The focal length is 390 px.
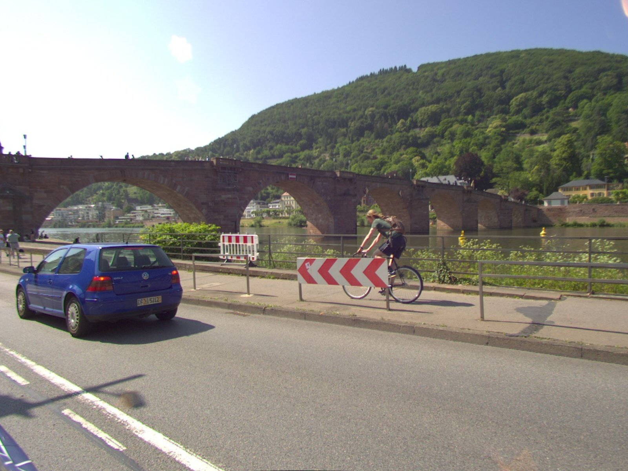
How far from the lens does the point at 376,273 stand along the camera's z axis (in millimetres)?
6891

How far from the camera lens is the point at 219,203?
59.1m

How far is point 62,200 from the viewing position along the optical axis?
4546 cm

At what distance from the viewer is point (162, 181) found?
177 ft

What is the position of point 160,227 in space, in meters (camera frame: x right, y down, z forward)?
(-7.88, -0.43, 19.86)

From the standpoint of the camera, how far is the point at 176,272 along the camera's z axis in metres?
6.40

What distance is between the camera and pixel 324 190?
249ft

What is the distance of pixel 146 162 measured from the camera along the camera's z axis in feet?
171

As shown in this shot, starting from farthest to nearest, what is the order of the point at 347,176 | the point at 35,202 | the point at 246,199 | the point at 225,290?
the point at 347,176
the point at 246,199
the point at 35,202
the point at 225,290

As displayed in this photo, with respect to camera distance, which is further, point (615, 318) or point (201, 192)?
point (201, 192)

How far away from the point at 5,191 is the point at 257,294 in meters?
45.3

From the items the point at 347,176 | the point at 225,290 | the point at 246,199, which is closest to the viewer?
the point at 225,290

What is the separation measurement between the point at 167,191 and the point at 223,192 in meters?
8.05

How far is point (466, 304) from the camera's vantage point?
7375mm

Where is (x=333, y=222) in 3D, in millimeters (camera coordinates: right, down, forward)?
(3887, -2572, 77892)

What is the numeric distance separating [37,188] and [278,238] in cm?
4439

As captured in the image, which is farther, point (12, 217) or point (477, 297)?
point (12, 217)

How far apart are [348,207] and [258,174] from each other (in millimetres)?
20551

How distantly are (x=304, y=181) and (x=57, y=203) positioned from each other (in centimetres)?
3991

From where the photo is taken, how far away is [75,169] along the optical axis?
4631cm

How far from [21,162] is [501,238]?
1961 inches

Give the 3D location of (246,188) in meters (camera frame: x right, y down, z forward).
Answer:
(-11.09, -7.51, 63.52)

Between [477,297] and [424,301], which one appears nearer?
[424,301]
